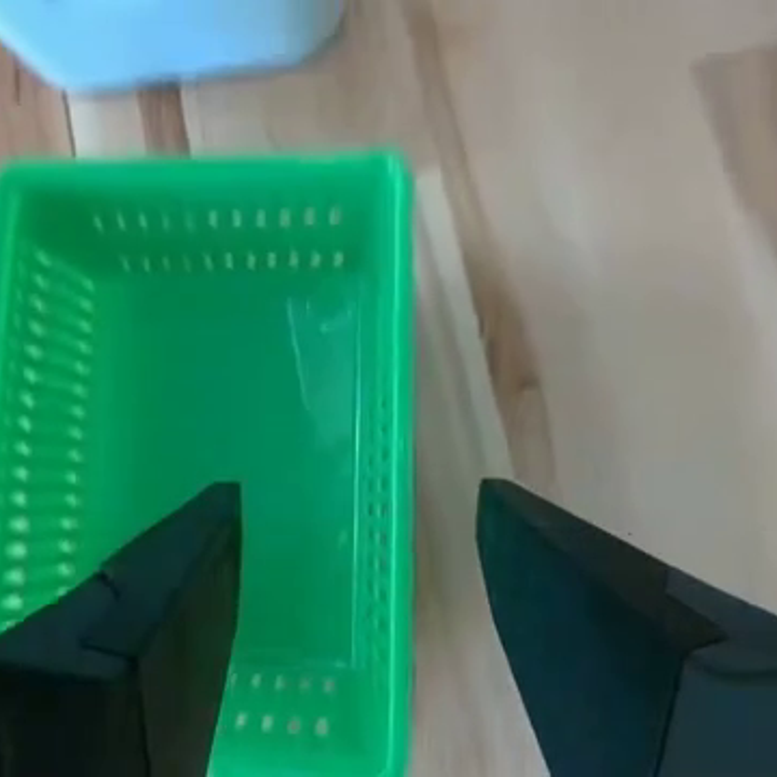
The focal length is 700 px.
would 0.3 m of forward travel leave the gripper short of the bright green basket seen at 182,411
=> No.
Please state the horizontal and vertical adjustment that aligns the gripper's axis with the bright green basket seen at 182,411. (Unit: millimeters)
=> Left 53 mm, down 31 mm.
